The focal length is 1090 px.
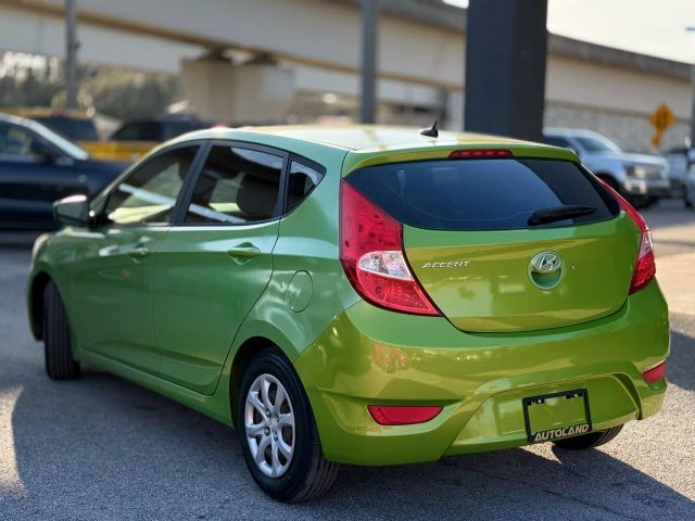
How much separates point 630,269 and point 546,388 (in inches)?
27.1

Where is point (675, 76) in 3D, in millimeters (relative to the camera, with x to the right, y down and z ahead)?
(18010, -10091, 59844)

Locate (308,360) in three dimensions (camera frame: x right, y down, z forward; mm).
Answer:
(-150, 390, 4242)

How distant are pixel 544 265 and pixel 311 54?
117ft

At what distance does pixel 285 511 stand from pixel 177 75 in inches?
2165

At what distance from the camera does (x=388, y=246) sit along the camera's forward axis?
13.6 feet

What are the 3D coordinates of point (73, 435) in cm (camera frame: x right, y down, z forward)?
(-143, 92, 570)

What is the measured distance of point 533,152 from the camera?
4781mm

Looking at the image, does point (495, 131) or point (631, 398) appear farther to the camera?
point (495, 131)

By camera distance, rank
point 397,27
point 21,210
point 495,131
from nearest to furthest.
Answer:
point 495,131
point 21,210
point 397,27

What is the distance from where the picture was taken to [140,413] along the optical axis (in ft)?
20.3

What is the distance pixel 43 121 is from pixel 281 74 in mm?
20084

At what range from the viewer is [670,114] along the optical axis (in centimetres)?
3388

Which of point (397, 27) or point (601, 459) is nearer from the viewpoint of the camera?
point (601, 459)

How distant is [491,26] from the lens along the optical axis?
10.4 m

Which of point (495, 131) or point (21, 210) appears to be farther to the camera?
point (21, 210)

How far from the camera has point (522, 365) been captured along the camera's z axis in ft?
13.7

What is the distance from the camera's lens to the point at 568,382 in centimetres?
427

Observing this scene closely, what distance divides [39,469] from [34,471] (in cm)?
4

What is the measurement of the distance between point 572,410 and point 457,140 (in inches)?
51.6

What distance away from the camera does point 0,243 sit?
51.1ft

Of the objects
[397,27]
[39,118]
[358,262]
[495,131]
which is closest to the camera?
[358,262]

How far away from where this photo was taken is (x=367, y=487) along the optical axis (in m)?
4.77
